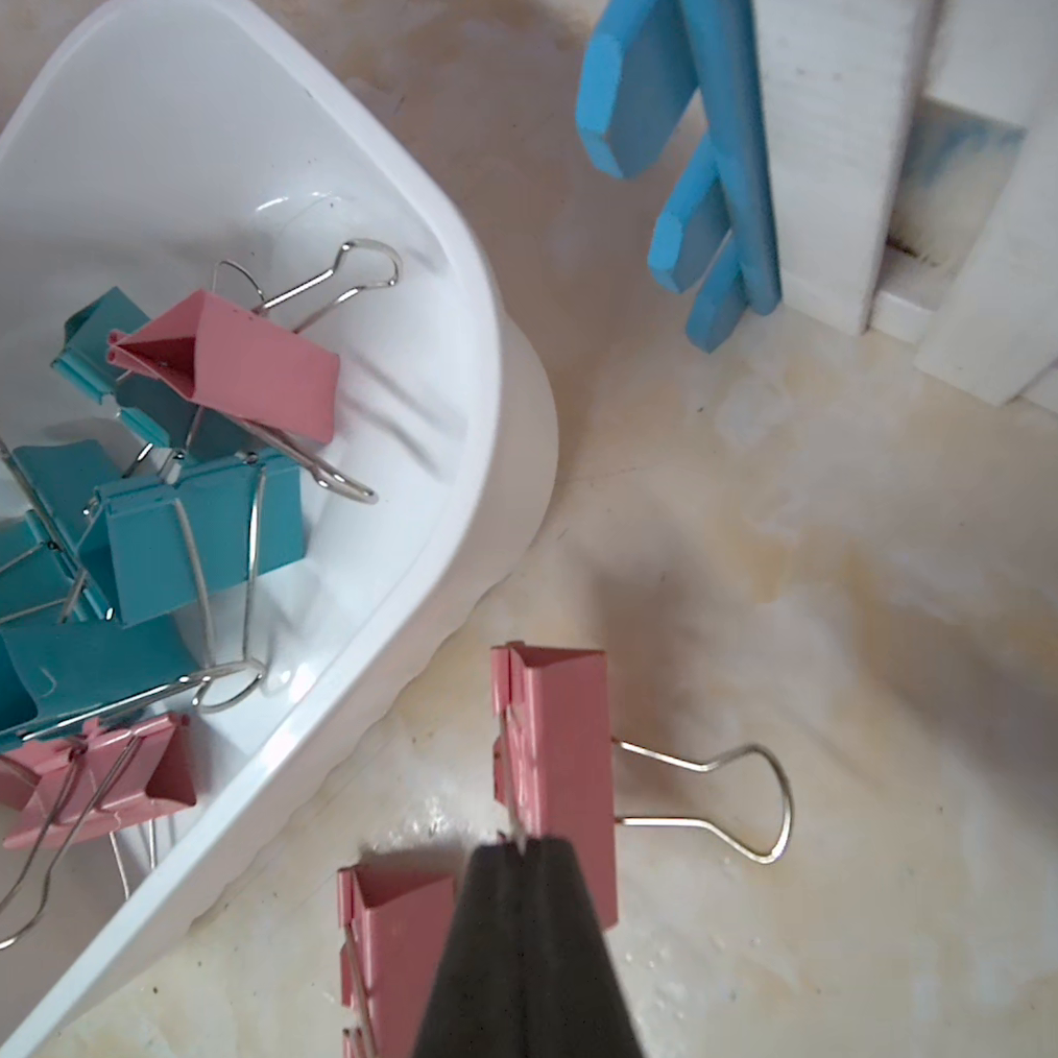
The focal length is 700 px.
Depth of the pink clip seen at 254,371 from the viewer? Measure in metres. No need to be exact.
0.18
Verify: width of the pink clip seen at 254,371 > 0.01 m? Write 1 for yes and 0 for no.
1
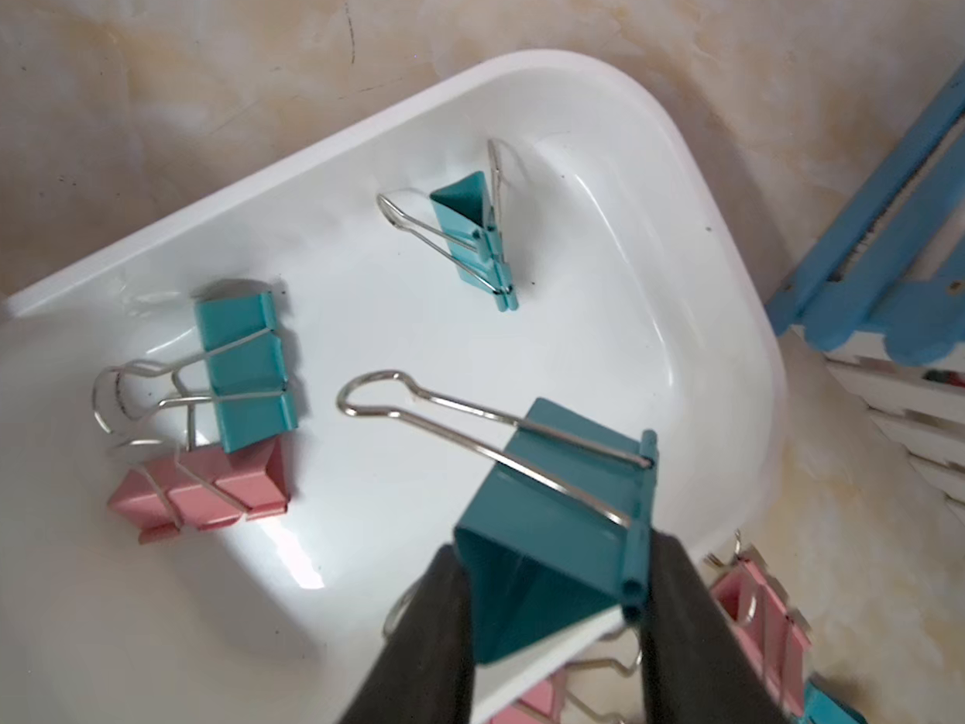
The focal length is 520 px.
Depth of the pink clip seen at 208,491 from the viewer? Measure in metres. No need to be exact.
0.18
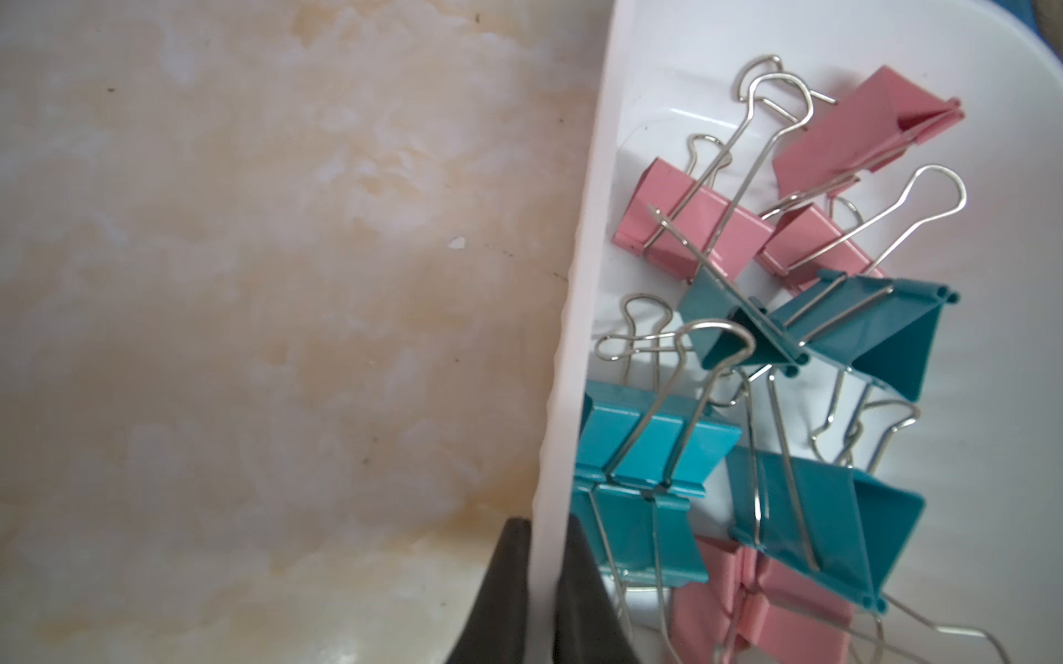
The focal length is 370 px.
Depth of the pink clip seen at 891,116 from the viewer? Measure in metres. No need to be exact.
0.12
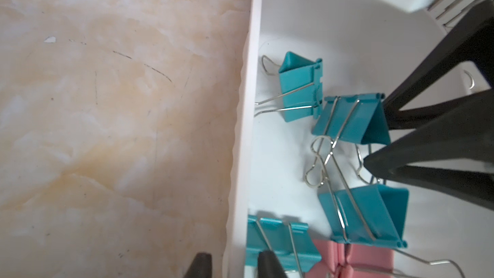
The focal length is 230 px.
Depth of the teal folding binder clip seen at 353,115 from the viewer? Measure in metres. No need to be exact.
0.16
